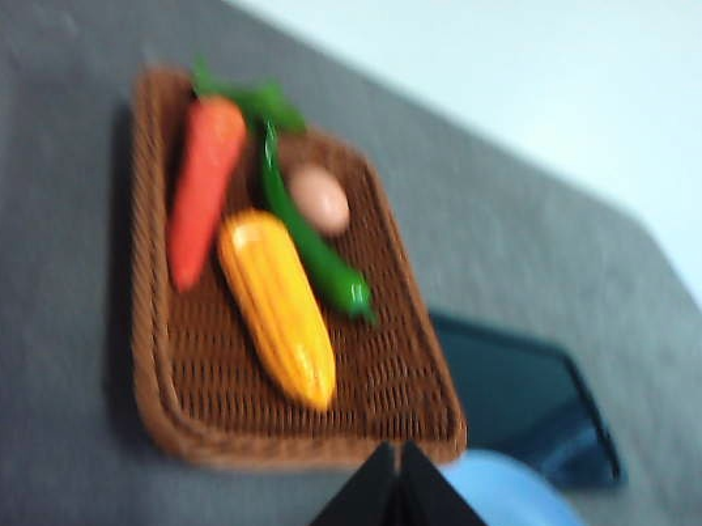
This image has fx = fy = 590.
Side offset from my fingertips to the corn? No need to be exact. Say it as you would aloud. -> left seven centimetres
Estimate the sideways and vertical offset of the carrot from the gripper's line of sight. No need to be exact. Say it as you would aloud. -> left twelve centimetres, up two centimetres
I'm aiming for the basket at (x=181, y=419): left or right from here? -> left
